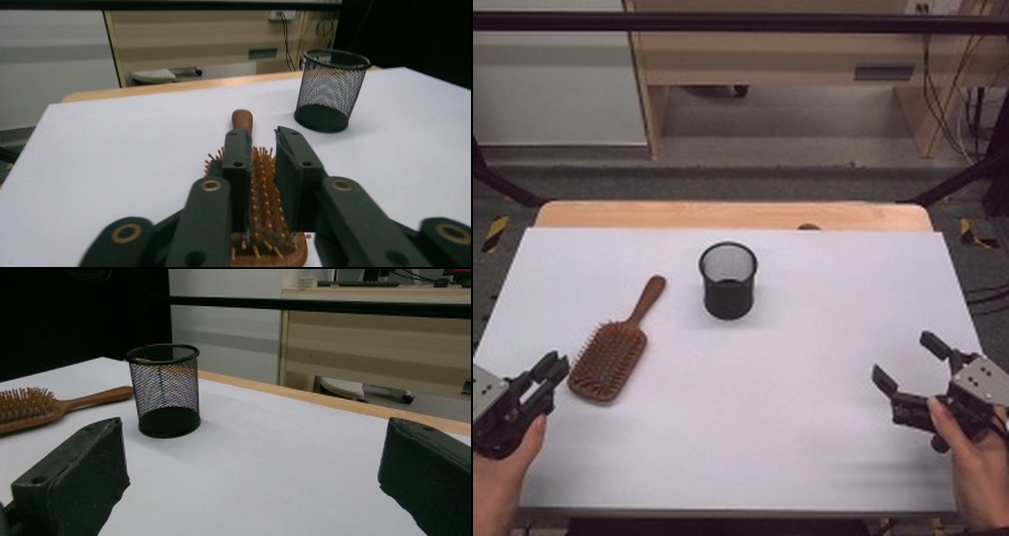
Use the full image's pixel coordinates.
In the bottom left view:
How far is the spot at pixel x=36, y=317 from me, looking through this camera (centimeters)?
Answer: 99.5 centimeters
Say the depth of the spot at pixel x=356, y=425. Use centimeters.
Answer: 38.3 centimeters
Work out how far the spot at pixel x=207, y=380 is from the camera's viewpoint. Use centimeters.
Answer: 55.7 centimeters
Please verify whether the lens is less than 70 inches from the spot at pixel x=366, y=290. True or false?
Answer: true
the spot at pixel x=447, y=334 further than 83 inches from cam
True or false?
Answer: false
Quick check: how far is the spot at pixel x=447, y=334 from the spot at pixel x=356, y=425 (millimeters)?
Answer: 1080 millimeters
